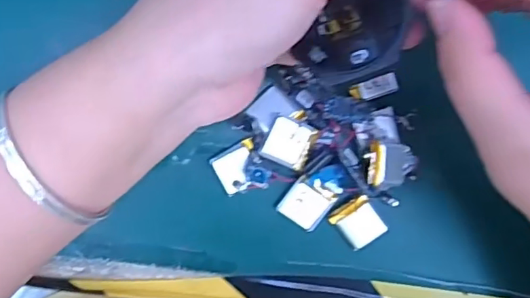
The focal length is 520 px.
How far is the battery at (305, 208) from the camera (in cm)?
25.8
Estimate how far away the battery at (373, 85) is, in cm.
25.5
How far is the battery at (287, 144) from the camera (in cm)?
25.1
